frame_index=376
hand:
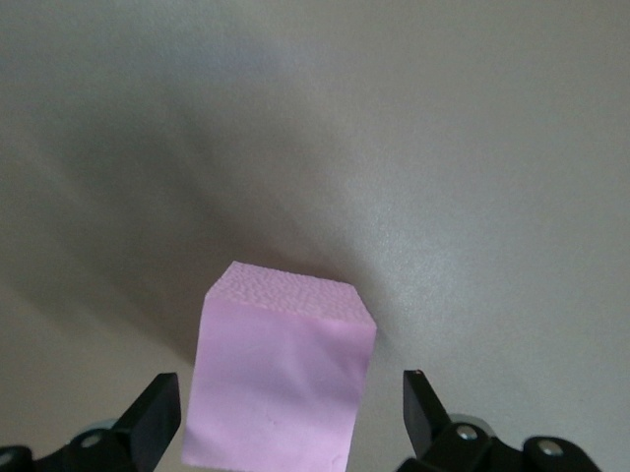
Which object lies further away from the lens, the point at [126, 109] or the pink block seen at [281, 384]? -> The point at [126, 109]
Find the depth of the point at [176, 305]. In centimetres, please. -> 18.5cm
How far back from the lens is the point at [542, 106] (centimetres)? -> 17.9cm
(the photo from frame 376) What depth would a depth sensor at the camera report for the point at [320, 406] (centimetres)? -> 13.2cm
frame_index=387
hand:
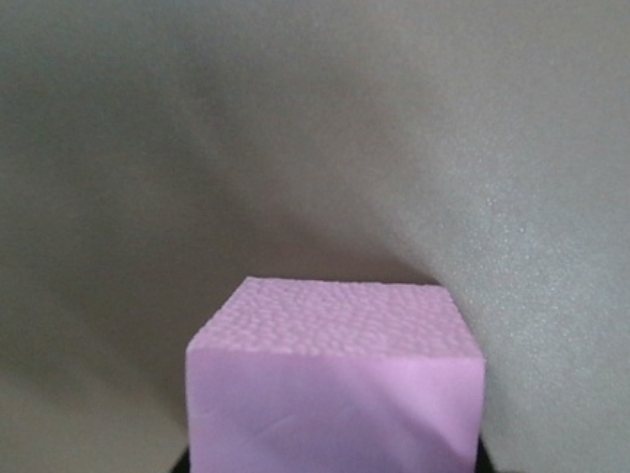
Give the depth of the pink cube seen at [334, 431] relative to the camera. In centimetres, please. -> 11.5cm
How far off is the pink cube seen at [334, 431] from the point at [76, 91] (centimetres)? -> 11.9cm
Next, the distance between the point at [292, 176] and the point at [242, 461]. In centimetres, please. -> 8.0cm
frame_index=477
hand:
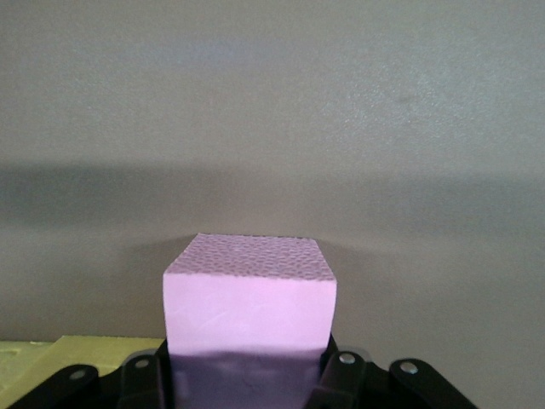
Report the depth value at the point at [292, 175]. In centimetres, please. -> 16.7cm
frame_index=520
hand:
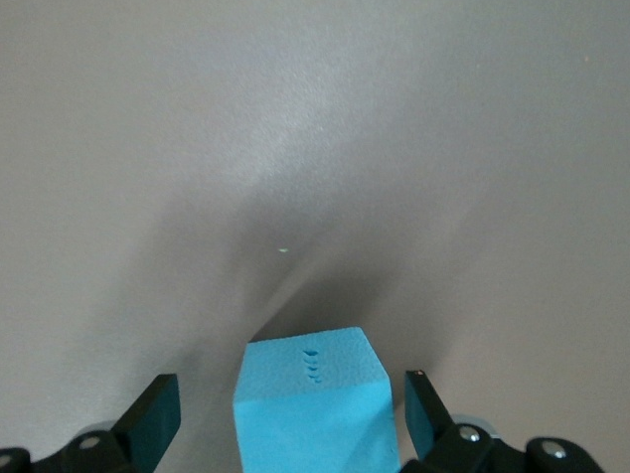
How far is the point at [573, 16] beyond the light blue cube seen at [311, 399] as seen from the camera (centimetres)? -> 5.1cm
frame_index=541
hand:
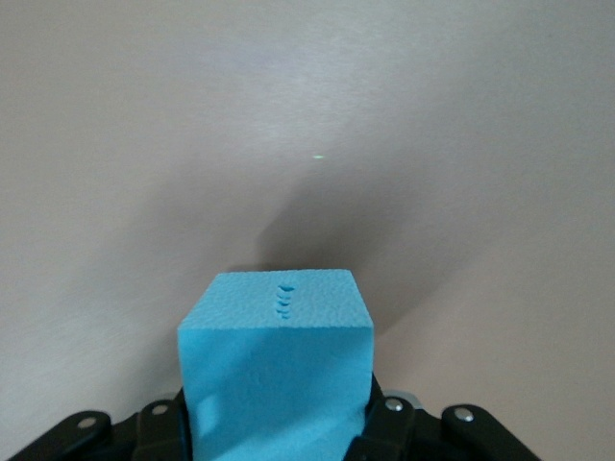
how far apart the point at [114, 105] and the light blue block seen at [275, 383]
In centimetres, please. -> 14.6cm
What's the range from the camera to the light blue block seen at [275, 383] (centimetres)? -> 11.4cm
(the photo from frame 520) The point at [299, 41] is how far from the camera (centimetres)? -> 18.3cm
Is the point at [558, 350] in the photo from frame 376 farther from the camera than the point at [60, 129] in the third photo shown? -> Yes
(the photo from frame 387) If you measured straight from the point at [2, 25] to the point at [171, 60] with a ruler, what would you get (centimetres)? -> 4.7cm
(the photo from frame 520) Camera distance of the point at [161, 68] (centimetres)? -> 18.0cm
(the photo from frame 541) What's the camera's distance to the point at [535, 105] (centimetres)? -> 18.2cm
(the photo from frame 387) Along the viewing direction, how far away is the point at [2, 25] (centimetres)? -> 16.5cm
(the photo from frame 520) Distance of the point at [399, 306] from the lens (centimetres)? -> 19.9cm
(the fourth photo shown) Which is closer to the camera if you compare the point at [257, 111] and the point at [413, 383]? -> The point at [413, 383]
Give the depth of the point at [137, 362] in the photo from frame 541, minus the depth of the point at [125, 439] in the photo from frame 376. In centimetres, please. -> 8.7cm
